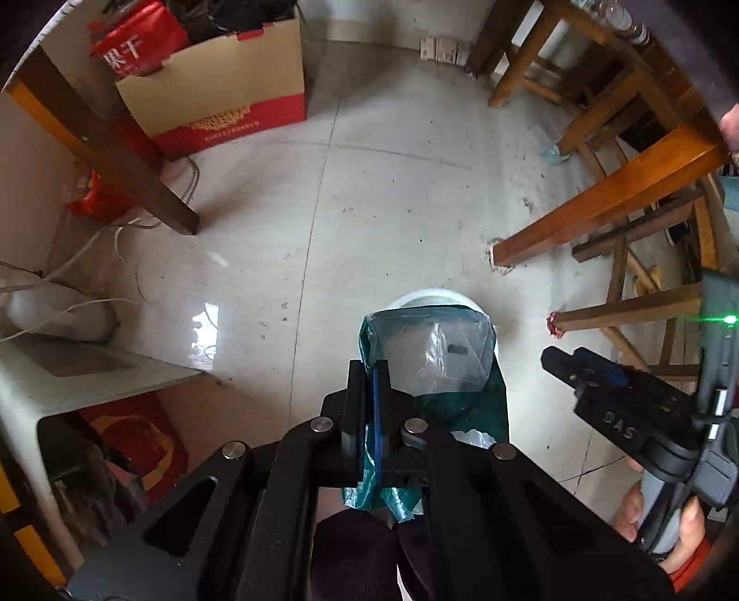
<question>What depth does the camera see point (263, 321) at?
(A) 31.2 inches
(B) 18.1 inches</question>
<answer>B</answer>
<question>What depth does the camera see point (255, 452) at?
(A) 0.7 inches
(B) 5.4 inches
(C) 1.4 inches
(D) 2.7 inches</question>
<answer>D</answer>
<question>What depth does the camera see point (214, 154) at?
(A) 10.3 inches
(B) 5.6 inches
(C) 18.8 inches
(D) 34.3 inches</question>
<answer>C</answer>
